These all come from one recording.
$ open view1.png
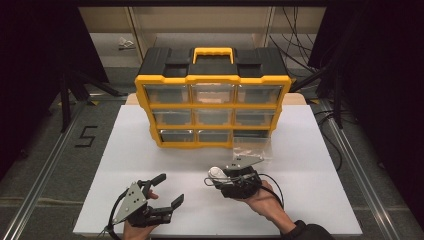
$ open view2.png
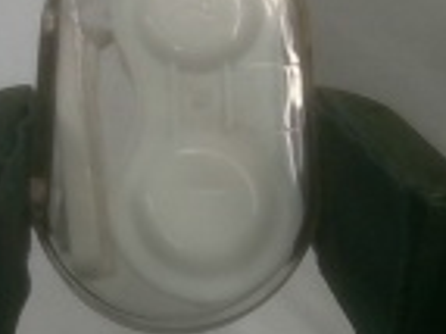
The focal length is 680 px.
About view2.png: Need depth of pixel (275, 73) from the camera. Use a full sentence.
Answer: Seen from the camera, pixel (275, 73) lies at a depth of 86 mm.
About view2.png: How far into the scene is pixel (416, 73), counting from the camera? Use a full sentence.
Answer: Pixel (416, 73) lies at roughly 212 mm from the camera.
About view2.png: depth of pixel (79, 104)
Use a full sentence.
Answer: Pixel (79, 104) lies at roughly 83 mm from the camera.
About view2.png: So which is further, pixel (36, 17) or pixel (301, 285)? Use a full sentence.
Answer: Of the pair pixel (36, 17) and pixel (301, 285), the one farther out is pixel (36, 17).
